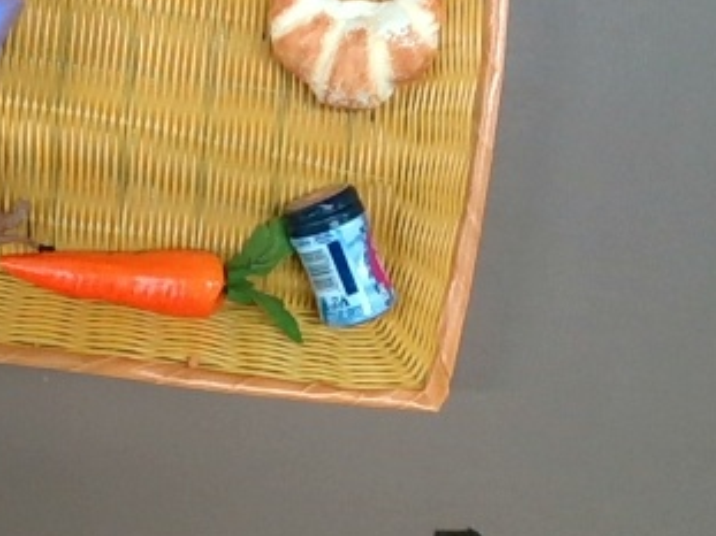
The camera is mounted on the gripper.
- How far from the camera would you say point 615,47 is (millimetres)? A rough figure will do. Reply in plain English.
- Roughly 584 mm from the viewpoint.
- how far away is point 8,127 from the camera in this shot
Report lengths in millimetres. A rough figure will do. Reply in plain English.
- Its depth is about 532 mm.
- distance camera point 282,228
Report lengths in millimetres. A rough figure will do. Reply in plain English.
- Point 282,228 sits about 554 mm away.
- What's the depth of point 295,233 in this frame (millimetres)? A rough figure will do. Reply in plain English.
- Estimated at 538 mm.
- What's the depth of point 429,150 in this frame (millimetres)? A rough figure will do. Reply in plain English.
- Around 555 mm.
- please estimate depth for point 353,429
Report lengths in millimetres. A rough figure will do. Reply in plain English.
- Close to 613 mm.
